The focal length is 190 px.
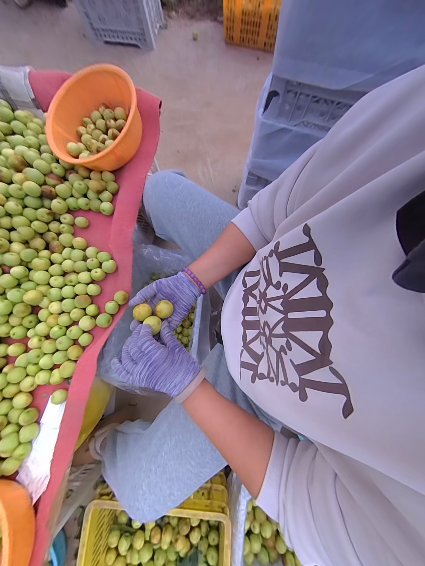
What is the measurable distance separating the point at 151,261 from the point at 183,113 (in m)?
0.900

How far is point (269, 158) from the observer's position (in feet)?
1.881

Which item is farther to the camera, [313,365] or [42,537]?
[42,537]

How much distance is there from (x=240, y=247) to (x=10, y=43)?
1702 millimetres

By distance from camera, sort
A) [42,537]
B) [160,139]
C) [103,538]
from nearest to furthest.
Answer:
[42,537], [103,538], [160,139]

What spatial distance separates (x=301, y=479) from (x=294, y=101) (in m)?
0.707

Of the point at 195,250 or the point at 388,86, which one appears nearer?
the point at 388,86

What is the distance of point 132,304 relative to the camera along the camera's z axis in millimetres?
364

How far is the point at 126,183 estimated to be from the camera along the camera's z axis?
1.758 ft

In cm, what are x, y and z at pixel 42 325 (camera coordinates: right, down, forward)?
(-41.2, 10.3, 46.6)

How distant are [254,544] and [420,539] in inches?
29.79

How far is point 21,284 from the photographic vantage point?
19.13 inches

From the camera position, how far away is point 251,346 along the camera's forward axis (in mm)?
298

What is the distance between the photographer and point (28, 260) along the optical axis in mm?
478

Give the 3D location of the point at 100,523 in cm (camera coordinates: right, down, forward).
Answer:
(-31.3, 67.0, 53.3)

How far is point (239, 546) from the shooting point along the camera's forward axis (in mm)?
495

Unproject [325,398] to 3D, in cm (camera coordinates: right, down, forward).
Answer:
(10.9, 11.1, 18.3)

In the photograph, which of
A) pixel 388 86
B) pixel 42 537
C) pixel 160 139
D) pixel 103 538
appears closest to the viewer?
pixel 388 86

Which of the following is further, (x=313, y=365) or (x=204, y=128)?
(x=204, y=128)

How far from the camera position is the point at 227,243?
15.22 inches

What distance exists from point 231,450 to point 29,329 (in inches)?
20.85

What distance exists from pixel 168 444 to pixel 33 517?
0.953 ft

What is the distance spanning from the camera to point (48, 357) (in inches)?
17.74
